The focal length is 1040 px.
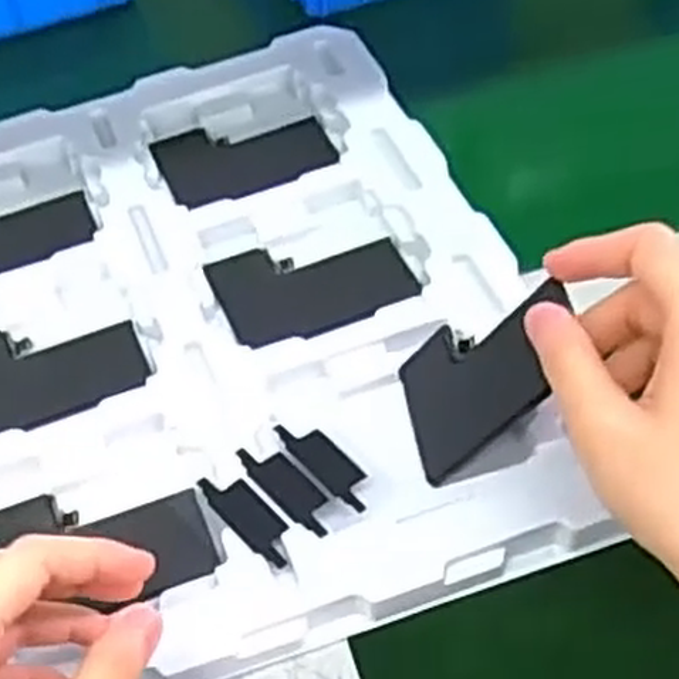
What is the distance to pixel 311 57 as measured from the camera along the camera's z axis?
0.54 meters

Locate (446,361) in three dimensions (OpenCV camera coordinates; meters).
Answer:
(0.040, 0.009, 0.395)

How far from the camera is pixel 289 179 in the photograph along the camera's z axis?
49.0 cm

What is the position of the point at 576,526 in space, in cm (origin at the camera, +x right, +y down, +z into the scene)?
(8.1, 6.5, 35.9)

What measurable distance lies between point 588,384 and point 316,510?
0.11 metres

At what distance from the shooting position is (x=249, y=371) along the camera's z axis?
1.351 feet

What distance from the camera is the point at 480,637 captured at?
0.35m

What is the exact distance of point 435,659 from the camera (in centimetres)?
34.6

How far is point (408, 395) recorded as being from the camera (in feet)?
1.34

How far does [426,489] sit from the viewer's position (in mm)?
378

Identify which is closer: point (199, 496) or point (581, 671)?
point (581, 671)

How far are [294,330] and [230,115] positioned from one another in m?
0.15

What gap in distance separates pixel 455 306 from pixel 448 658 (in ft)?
0.48

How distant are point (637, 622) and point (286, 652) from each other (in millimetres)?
115

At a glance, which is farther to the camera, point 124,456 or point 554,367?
point 124,456

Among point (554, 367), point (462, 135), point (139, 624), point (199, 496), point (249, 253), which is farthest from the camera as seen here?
point (462, 135)

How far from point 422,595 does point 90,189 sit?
0.844 ft

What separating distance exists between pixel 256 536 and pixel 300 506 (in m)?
0.02

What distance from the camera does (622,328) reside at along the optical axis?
34.9 cm

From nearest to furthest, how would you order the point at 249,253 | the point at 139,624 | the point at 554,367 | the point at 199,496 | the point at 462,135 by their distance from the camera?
the point at 139,624
the point at 554,367
the point at 199,496
the point at 249,253
the point at 462,135

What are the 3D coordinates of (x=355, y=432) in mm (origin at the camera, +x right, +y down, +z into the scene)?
(6, 36, 396)

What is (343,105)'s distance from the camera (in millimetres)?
513
